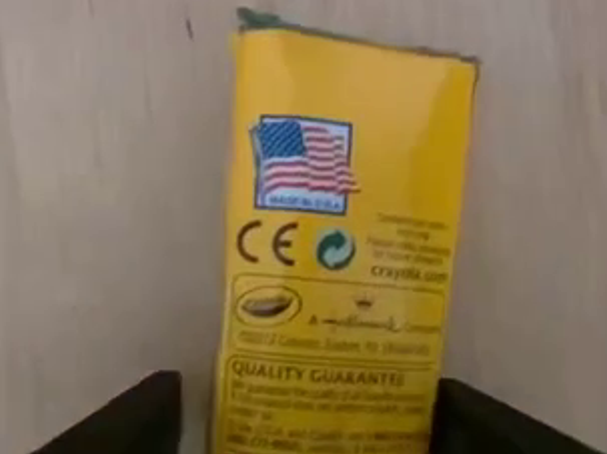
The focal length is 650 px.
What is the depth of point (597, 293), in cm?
10.6
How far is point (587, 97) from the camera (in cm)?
10.5
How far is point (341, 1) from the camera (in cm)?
10.8
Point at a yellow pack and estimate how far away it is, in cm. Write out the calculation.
Pixel: (341, 283)
Opposite edges: (223, 325), (442, 341)
Span in the image = √((442 − 223)² + (341 − 325)²) = 220 px
Actual span ≈ 3.4 cm
Distance from the camera = focal length × actual span ÷ span in the image = 650 × 3.4 ÷ 220 = 10.0 cm
